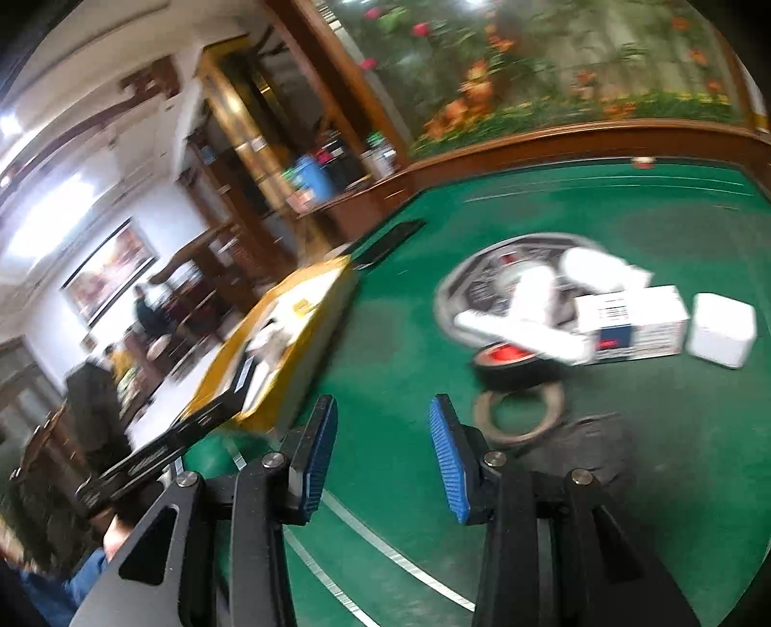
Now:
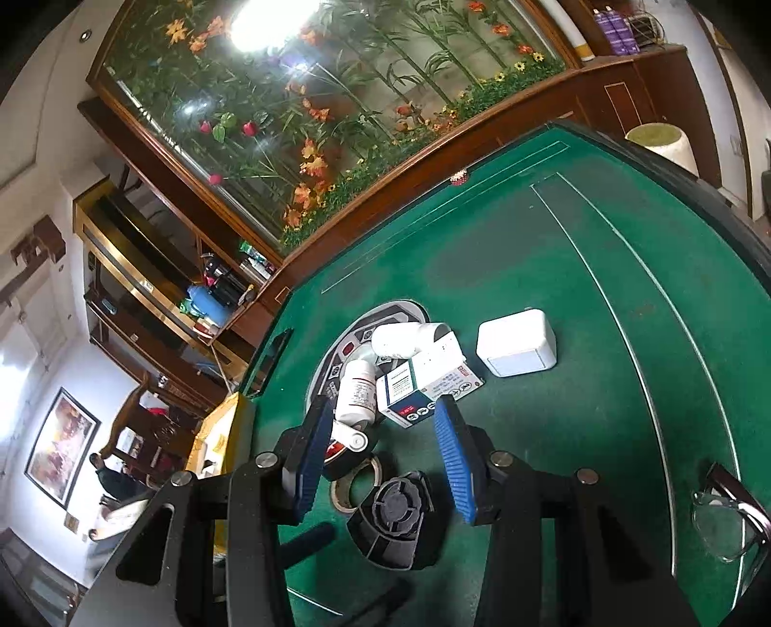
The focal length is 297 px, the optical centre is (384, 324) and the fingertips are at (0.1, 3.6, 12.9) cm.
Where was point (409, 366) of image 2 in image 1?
[624, 298]
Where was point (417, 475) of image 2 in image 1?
[622, 419]
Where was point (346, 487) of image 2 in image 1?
[489, 407]
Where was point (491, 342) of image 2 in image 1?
[711, 314]
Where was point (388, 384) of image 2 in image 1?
[600, 306]
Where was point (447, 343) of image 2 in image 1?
[667, 294]
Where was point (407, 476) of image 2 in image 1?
[610, 417]
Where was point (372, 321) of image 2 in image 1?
[544, 244]
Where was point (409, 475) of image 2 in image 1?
[613, 417]
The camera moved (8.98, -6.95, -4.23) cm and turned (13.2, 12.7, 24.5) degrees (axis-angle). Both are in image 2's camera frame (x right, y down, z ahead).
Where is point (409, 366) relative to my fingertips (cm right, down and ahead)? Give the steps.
In image 1: (624, 298)
Lens distortion: too large to triangulate
Depth by eye: about 22.7 cm
Right of the camera = (x - centre x) * depth / focal length = (409 - 384) * 22.7 / 297 = 1.9 cm
Down from the camera = (y - centre y) * depth / focal length = (366 - 324) * 22.7 / 297 = 3.2 cm
From the fingertips = (right, down, depth) - fingertips = (1.9, 3.2, 22.7) - (0.1, 3.6, 12.9) = (1.8, -0.4, 9.8) cm
Between the fingers? no
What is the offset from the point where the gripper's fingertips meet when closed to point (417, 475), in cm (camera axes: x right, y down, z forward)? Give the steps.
In image 1: (622, 419)
Lens distortion: too large to triangulate
Depth by eye: about 16.9 cm
Right of the camera: about 2.1 cm
Down from the camera: about 9.5 cm
From the fingertips = (right, down, depth) - fingertips = (2.1, 9.5, 16.9) - (0.1, 3.6, 12.9) = (2.0, 5.9, 4.0) cm
Between the fingers? no
